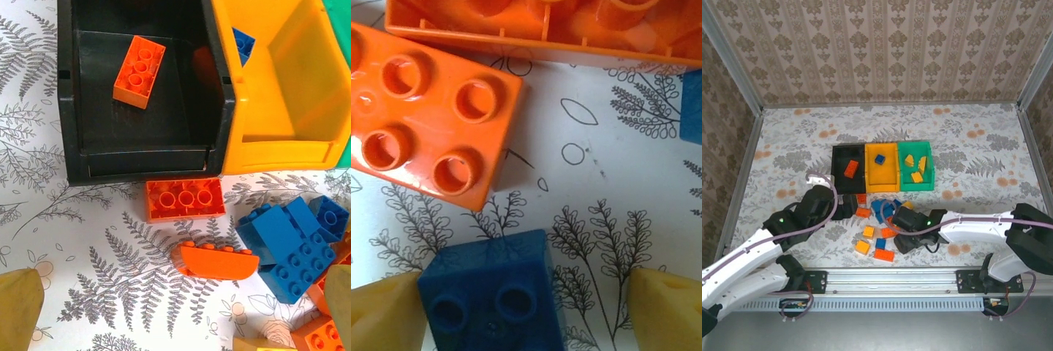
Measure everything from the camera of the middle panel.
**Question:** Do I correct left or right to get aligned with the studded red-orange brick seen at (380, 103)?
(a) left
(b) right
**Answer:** a

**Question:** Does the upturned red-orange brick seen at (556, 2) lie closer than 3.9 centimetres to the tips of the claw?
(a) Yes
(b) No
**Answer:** b

